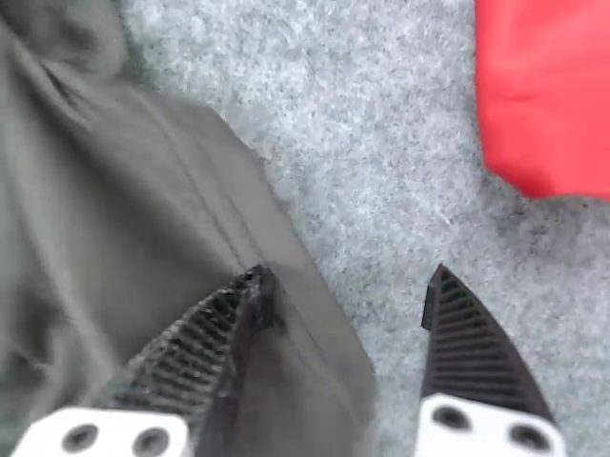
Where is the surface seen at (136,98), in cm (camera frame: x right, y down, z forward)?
(-4.8, -3.7, 12.8)

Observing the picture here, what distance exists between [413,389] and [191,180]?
0.095 m

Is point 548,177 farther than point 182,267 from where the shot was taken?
No

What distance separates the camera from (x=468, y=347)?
0.101m

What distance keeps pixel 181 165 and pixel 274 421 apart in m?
0.086

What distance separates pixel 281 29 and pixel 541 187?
0.083 m

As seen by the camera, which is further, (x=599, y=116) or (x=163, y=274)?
(x=163, y=274)

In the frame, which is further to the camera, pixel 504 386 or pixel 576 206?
pixel 576 206

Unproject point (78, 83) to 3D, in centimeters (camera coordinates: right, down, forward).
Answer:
(-6.4, -4.0, 12.6)

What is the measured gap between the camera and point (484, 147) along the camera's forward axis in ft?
0.379

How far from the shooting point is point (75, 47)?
127mm

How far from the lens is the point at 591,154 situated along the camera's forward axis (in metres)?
0.100

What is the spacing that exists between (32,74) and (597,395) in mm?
203

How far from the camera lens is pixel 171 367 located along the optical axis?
0.096m

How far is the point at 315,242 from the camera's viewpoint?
0.133 m

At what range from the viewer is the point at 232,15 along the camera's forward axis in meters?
0.127

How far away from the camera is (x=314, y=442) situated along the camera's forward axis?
0.458 ft

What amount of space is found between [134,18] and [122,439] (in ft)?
0.360

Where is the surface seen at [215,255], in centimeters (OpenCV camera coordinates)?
(-2.6, 1.0, 13.3)

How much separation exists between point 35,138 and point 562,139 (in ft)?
0.453

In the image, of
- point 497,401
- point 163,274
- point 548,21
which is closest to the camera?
point 497,401

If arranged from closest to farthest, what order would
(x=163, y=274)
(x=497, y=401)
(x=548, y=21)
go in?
(x=497, y=401) < (x=548, y=21) < (x=163, y=274)

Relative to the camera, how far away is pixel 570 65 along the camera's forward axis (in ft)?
0.348
